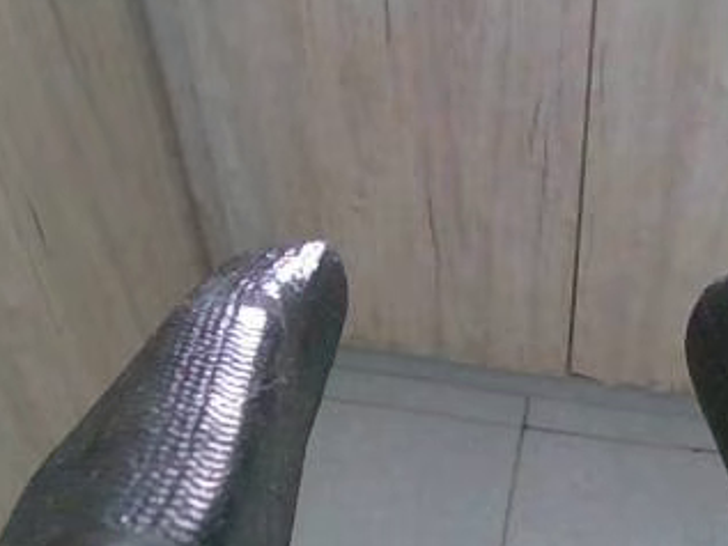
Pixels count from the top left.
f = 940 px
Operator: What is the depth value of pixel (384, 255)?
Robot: Roughly 1.015 m
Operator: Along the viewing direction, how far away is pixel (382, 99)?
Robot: Roughly 0.879 m
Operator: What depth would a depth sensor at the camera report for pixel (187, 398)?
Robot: Roughly 0.069 m
